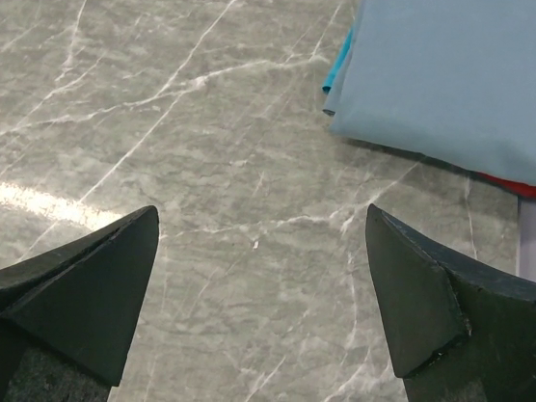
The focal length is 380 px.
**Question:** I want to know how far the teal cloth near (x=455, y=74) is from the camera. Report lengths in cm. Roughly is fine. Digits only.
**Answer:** 34

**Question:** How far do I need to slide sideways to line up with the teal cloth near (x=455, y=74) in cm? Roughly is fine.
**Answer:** right: 17

